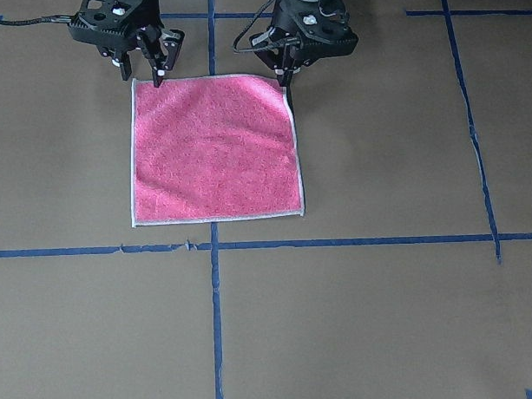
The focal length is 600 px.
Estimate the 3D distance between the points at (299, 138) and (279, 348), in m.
0.310
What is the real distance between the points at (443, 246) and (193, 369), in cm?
38.5
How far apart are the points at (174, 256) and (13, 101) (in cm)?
35.5
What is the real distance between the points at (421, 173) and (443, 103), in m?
0.136
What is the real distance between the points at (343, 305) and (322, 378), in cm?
9.9
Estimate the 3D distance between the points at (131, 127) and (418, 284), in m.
0.473
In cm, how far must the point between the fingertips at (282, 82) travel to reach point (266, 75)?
3.3
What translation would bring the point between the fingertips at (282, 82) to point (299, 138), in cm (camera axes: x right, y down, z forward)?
2.5, 8.7, -1.8
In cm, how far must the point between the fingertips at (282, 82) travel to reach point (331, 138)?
11.4
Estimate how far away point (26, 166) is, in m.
0.874
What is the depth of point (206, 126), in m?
0.905
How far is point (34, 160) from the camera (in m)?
0.875
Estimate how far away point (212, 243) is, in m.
0.837
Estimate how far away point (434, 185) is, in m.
0.884
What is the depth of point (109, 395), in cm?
75.0
